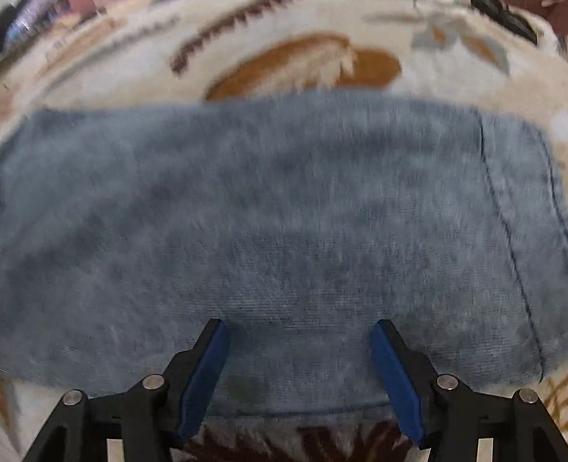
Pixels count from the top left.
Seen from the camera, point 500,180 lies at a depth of 13.2 centimeters.
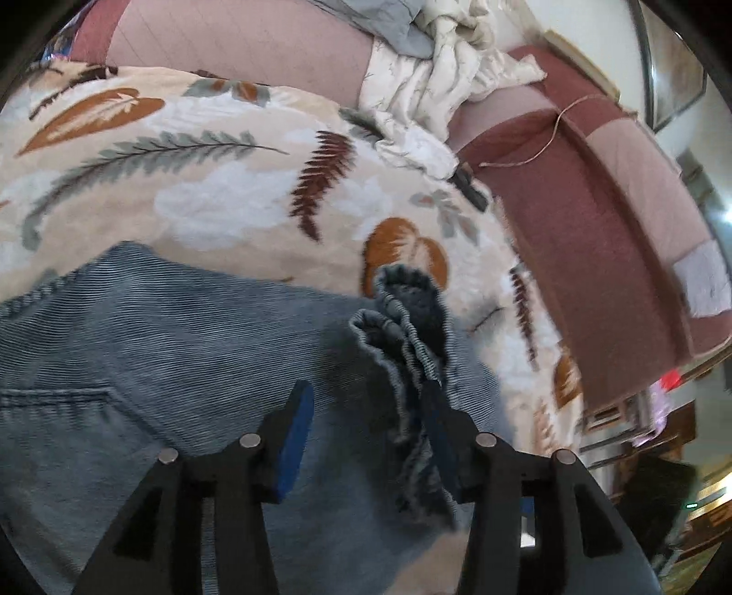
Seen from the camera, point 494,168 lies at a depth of 64.0 centimeters.
